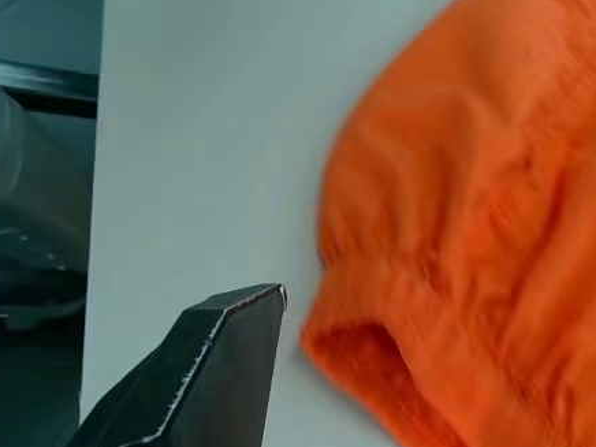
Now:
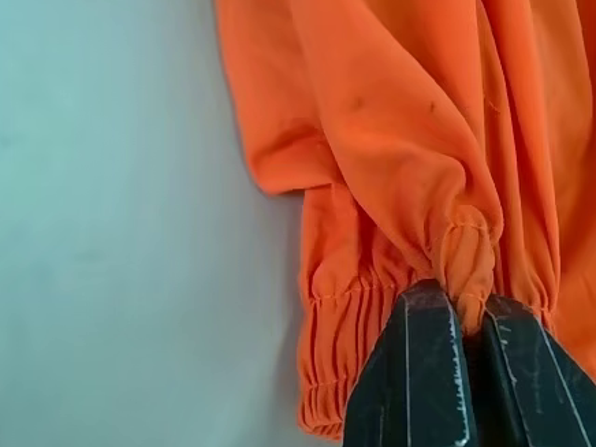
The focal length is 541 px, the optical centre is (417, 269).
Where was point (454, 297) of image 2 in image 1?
moved
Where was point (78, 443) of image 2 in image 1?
out of view
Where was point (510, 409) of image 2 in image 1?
on the gripper
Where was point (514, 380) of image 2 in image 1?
on the gripper
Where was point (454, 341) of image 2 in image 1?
on the gripper
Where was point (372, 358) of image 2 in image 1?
on the gripper
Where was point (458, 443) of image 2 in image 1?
on the gripper
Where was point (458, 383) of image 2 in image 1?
on the gripper
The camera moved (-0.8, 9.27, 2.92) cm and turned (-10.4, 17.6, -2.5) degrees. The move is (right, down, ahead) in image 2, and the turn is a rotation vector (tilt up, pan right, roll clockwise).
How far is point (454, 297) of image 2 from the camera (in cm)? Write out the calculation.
In image 1: it moved, so can't triangulate
Estimated depth ≈ 8.5 cm
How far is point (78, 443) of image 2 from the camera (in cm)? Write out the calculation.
In image 1: out of view, so can't triangulate
Estimated depth ≈ 9.9 cm
